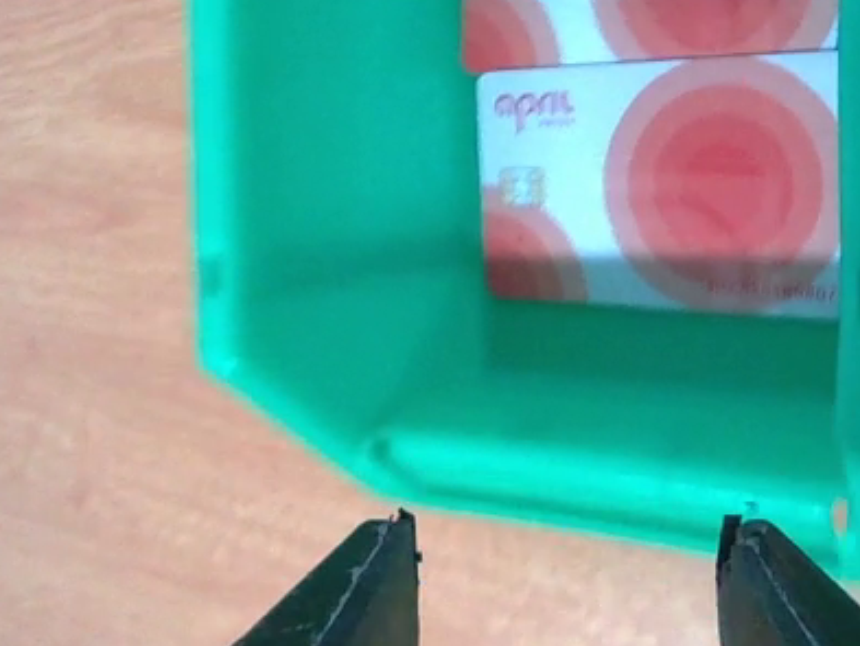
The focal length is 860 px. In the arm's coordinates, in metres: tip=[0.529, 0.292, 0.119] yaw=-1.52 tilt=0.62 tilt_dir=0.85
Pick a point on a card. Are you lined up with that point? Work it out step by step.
Card: at (677, 182)
Spot straight below the gripper: (740, 434)
Offset right in the picture ~ -0.022 m
Offset up in the picture ~ 0.048 m
Picture right, in the arm's axes = (cos(yaw), sin(yaw)) = (cos(-1.52), sin(-1.52)) = (0.051, -0.999)
Picture up, in the arm's axes = (-sin(yaw), cos(yaw)) = (0.999, 0.051)
Move = offset right * picture right + offset up * picture up = -0.022 * (0.051, -0.999) + 0.048 * (0.999, 0.051) = (0.047, 0.024) m
Goal = tip + move = (0.529, 0.292) + (0.047, 0.024) = (0.576, 0.316) m
Distance to move = sqrt(0.047**2 + 0.024**2) = 0.053 m
Lined up (within 0.02 m)? 0.053 >= 0.02, so no
